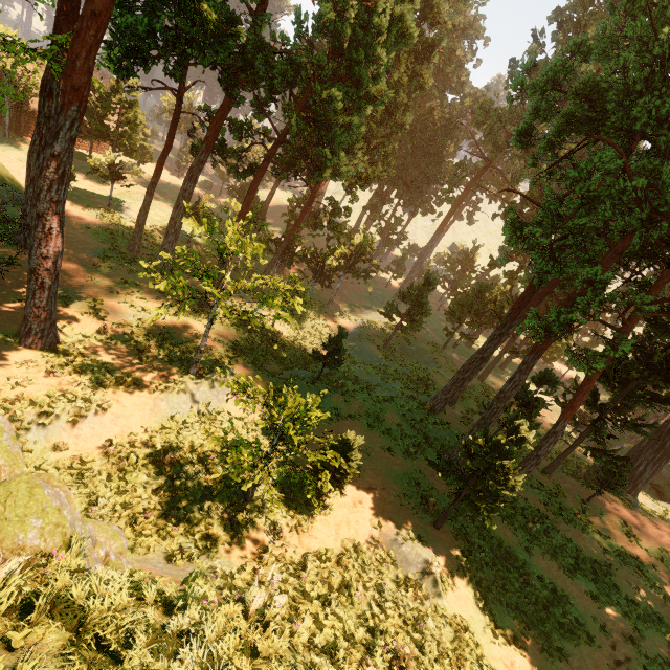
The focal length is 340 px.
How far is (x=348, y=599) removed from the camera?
10.0 metres

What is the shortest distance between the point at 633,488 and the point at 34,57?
38.0 metres

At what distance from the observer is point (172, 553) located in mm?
9211

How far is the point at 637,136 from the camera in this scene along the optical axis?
1517 cm

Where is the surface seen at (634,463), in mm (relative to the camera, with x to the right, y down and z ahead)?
(20326, 8691, 22703)

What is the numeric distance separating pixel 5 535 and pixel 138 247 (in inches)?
1020

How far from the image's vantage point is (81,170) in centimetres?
3788

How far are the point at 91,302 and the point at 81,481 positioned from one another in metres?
10.3

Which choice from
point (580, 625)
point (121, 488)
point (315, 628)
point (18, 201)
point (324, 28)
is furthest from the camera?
point (18, 201)

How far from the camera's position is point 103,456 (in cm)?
1133

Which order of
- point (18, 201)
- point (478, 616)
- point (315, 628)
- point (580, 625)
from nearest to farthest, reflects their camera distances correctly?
1. point (315, 628)
2. point (478, 616)
3. point (580, 625)
4. point (18, 201)

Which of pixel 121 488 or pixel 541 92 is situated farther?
pixel 541 92

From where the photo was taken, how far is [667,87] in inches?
486

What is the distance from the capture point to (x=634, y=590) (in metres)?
16.2

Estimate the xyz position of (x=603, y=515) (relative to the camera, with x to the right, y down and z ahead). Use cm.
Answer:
(1651, 1110, 2059)

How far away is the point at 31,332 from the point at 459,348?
42.2m

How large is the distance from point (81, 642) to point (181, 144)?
7659cm

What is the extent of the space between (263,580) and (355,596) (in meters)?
3.00

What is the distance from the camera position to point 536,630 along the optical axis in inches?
480

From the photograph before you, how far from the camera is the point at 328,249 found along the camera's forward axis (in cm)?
3381

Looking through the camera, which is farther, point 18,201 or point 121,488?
point 18,201

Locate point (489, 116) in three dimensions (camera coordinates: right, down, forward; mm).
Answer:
(19302, -27284, 41875)
